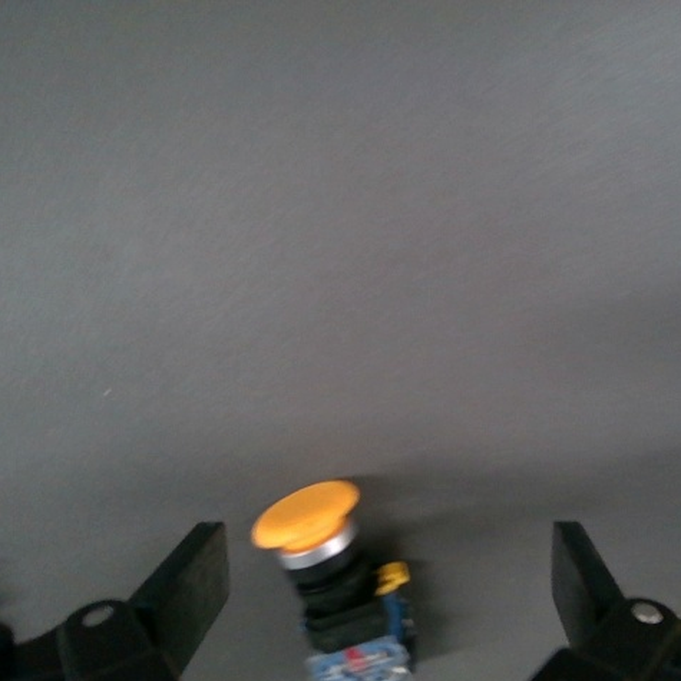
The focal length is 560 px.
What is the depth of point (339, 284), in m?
0.214
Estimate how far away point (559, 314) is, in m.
0.213
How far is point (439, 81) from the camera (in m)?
0.205
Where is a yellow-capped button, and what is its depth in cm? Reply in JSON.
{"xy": [311, 515], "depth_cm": 20.4}
